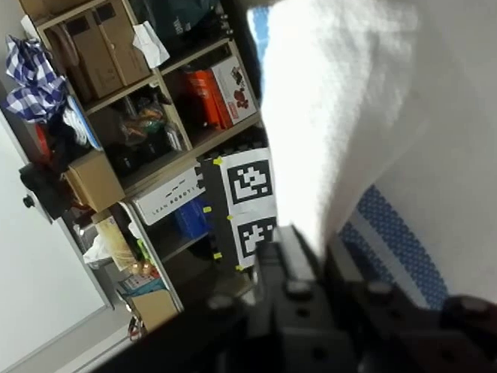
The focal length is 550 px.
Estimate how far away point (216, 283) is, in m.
2.542
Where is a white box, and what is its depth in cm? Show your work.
Position in the image: (227, 70)
Opposite edges: (222, 61), (245, 117)
Apparent size = sqrt((245 - 222)^2 + (117 - 61)^2) = 61 px
True size ≈ 24.9 cm
Distance from the camera = focal length * true size / apparent size = 550 * 24.9 / 61 = 224.5 cm
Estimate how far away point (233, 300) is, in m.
0.122
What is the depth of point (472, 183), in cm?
18.8
